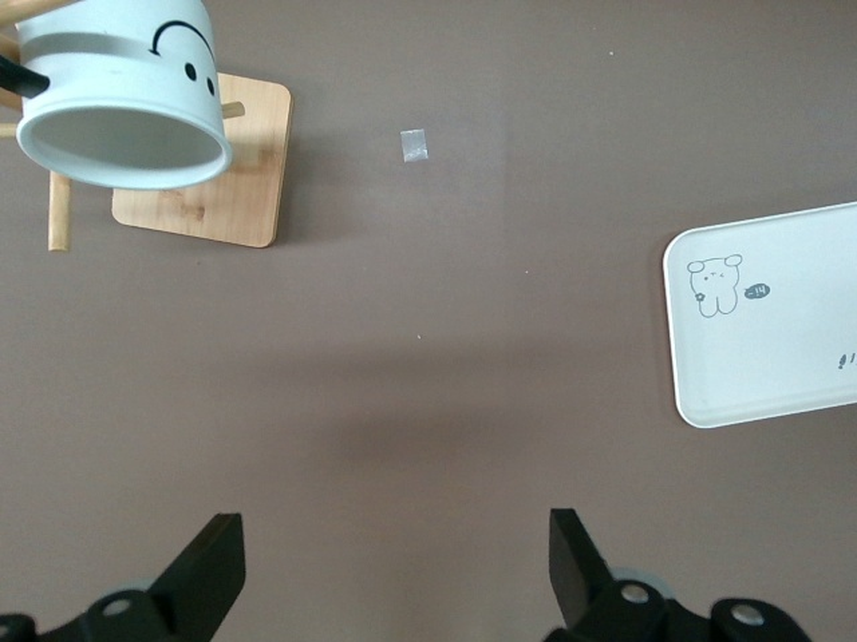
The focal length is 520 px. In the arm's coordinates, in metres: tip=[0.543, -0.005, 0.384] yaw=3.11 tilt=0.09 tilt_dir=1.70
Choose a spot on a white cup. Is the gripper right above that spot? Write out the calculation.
White cup: at (114, 76)
Spot straight below the gripper: (417, 322)
Offset right in the image ≈ -0.127 m
Offset up in the image ≈ 0.163 m
Image right, in the arm's axes = (cos(yaw), sin(yaw)) = (cos(3.11), sin(3.11)) = (-1.000, 0.032)
Image up, in the arm's axes = (-sin(yaw), cos(yaw)) = (-0.032, -1.000)
Move = offset right * image right + offset up * image up = -0.127 * (-1.000, 0.032) + 0.163 * (-0.032, -1.000) = (0.122, -0.167) m
Target = tip + move = (0.543, -0.005) + (0.122, -0.167) = (0.665, -0.172) m
Length of the move = sqrt(0.122^2 + (-0.167)^2) = 0.207 m
Lined up (within 0.02 m)? 0.207 >= 0.02, so no
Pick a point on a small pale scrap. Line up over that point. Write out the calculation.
Small pale scrap: at (415, 150)
Spot straight below the gripper: (417, 322)
Offset right in the image ≈ 0.003 m
Offset up in the image ≈ 0.174 m
Image right, in the arm's axes = (cos(yaw), sin(yaw)) = (cos(3.11), sin(3.11)) = (-1.000, 0.032)
Image up, in the arm's axes = (-sin(yaw), cos(yaw)) = (-0.032, -1.000)
Move = offset right * image right + offset up * image up = 0.003 * (-1.000, 0.032) + 0.174 * (-0.032, -1.000) = (-0.009, -0.174) m
Target = tip + move = (0.543, -0.005) + (-0.009, -0.174) = (0.534, -0.179) m
Length of the move = sqrt((-0.009)^2 + (-0.174)^2) = 0.174 m
Lined up before the move (within 0.02 m)? 0.174 >= 0.02, so no
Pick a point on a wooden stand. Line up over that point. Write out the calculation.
Wooden stand: at (233, 207)
Spot straight below the gripper: (417, 322)
Offset right in the image ≈ -0.179 m
Offset up in the image ≈ 0.121 m
Image right, in the arm's axes = (cos(yaw), sin(yaw)) = (cos(3.11), sin(3.11)) = (-1.000, 0.032)
Image up, in the arm's axes = (-sin(yaw), cos(yaw)) = (-0.032, -1.000)
Move = offset right * image right + offset up * image up = -0.179 * (-1.000, 0.032) + 0.121 * (-0.032, -1.000) = (0.175, -0.127) m
Target = tip + move = (0.543, -0.005) + (0.175, -0.127) = (0.718, -0.132) m
Length of the move = sqrt(0.175^2 + (-0.127)^2) = 0.216 m
Lined up before the move (within 0.02 m)? 0.216 >= 0.02, so no
